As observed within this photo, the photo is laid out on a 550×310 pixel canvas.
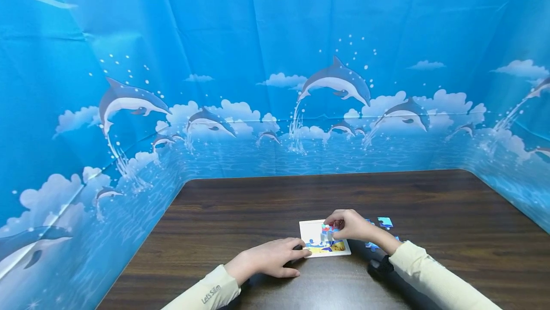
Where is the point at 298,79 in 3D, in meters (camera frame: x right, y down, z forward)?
(0.063, -0.225, 0.544)

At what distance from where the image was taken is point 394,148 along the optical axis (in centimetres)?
64.4

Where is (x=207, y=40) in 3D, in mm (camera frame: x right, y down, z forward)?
(-167, -316, 512)

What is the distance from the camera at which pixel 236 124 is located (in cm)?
64.3

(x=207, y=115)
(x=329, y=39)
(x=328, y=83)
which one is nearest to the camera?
(x=329, y=39)

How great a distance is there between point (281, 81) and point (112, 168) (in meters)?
0.482

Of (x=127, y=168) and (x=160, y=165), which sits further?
(x=160, y=165)

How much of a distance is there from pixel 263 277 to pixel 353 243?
22.4 cm

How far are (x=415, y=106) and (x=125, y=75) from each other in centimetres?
76.3

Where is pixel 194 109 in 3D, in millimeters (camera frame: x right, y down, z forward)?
(-244, -155, 626)

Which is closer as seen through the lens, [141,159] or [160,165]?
[141,159]

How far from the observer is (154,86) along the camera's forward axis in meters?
0.581

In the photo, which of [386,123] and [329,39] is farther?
[386,123]

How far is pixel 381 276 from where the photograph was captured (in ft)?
1.299

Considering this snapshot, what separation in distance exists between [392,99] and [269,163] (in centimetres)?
43.2

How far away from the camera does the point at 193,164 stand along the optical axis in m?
0.765

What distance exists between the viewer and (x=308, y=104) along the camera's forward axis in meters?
0.586

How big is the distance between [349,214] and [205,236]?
38.6 centimetres

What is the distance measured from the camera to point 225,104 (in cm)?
60.6

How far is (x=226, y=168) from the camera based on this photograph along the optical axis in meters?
0.756

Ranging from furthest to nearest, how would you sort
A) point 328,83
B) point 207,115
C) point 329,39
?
1. point 207,115
2. point 328,83
3. point 329,39

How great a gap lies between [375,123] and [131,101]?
675 millimetres

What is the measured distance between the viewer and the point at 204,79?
1.863ft
